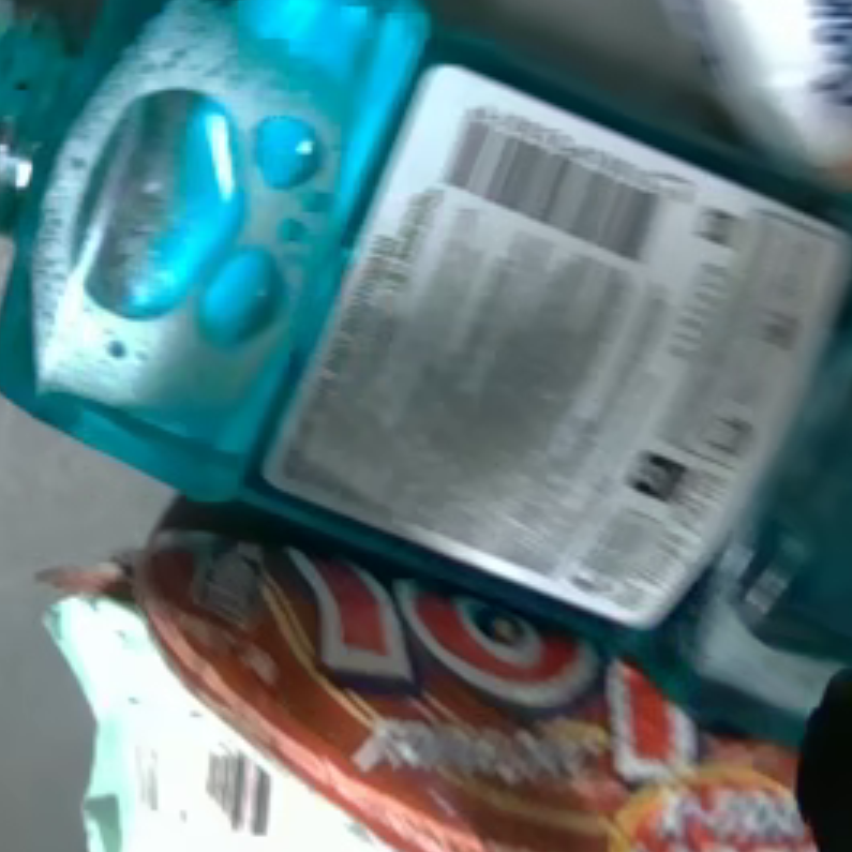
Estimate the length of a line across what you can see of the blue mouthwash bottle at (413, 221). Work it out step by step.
Real size ≈ 6.5 cm
Edge pixels: (286, 519), (489, 47)
Size in pixels = √((489 - 286)² + (519 - 47)²) = 514 px
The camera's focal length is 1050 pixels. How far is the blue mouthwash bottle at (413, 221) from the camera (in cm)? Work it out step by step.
Depth = focal length × real size / size in pixels = 1050 × 6.5 / 514 = 13.3 cm
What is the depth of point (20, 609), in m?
0.178
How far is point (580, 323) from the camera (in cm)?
12.6
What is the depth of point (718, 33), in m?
0.130
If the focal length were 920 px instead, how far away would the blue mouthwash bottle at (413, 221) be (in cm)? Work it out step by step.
Depth = focal length × real size / size in pixels = 920 × 6.5 / 514 = 11.6 cm
